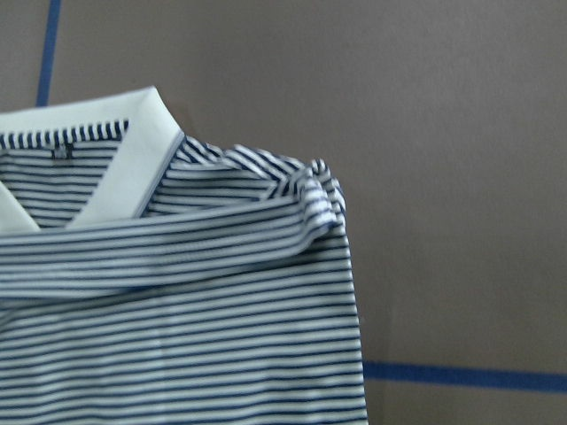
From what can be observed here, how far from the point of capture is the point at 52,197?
0.283 metres

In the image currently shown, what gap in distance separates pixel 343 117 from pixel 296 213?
0.069 m

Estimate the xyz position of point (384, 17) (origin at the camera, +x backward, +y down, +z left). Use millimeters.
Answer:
(-261, -124, -64)

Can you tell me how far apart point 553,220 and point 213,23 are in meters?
0.246

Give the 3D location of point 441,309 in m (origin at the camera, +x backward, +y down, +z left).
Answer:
(-0.227, 0.054, -0.087)

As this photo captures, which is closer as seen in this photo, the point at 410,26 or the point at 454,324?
the point at 454,324

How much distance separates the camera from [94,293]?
0.840ft

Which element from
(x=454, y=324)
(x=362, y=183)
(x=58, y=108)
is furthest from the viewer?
(x=58, y=108)

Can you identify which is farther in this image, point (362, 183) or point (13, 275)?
point (13, 275)

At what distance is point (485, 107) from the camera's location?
0.239m

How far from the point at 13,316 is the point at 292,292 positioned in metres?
0.186

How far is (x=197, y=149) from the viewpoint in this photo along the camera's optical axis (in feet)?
0.875

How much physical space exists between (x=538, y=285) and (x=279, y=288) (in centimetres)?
14.1

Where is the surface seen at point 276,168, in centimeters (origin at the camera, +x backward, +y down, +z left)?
(-25.2, -2.6, 0.5)

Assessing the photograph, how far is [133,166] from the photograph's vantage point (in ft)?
0.887

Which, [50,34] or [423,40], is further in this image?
[50,34]

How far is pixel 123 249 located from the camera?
10.15 inches

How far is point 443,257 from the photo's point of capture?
0.231 metres

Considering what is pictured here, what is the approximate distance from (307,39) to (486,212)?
0.508ft

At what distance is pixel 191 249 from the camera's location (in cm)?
25.0

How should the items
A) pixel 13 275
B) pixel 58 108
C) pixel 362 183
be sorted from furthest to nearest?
pixel 58 108
pixel 13 275
pixel 362 183

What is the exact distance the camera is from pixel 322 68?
26.4 centimetres

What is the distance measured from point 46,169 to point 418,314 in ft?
0.864
